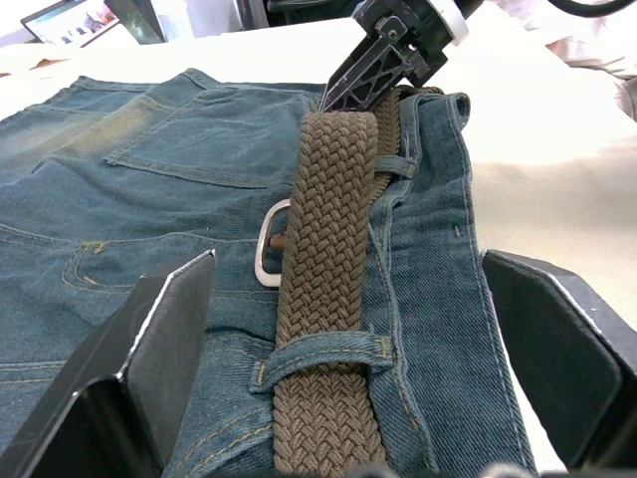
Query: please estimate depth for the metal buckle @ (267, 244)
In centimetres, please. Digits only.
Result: 19.6
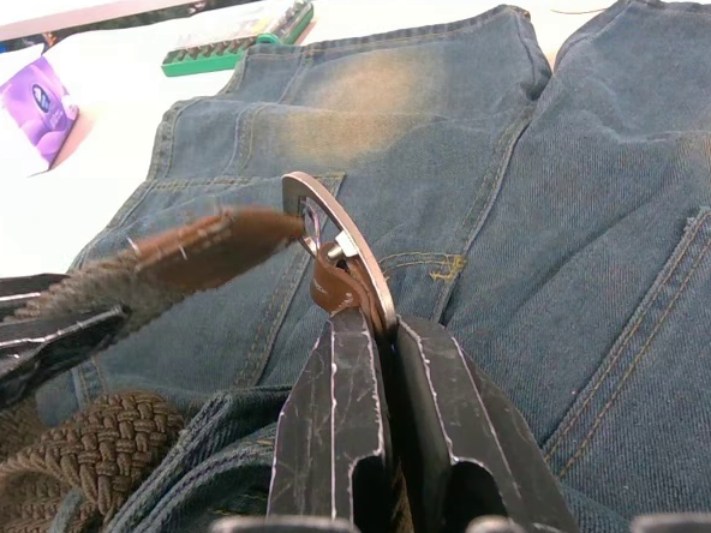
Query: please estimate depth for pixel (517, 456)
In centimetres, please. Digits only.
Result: 6.0
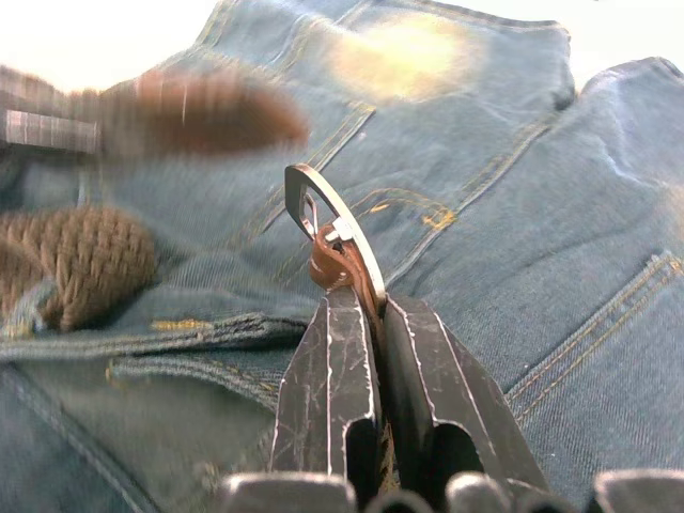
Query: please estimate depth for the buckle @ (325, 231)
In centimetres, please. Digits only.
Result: 11.5
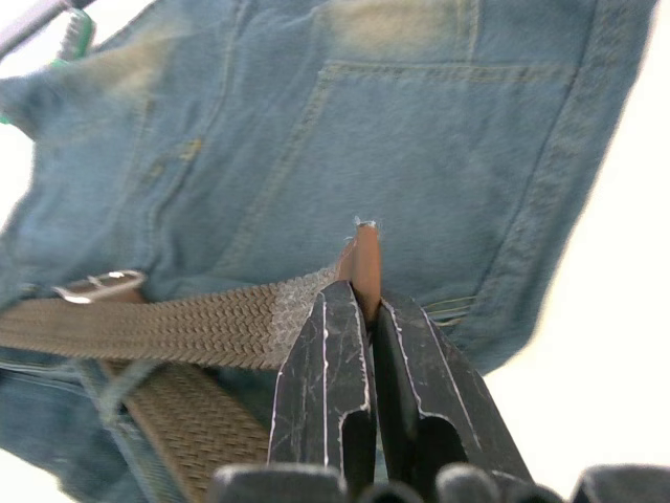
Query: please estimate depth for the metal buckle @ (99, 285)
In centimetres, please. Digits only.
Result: 24.2
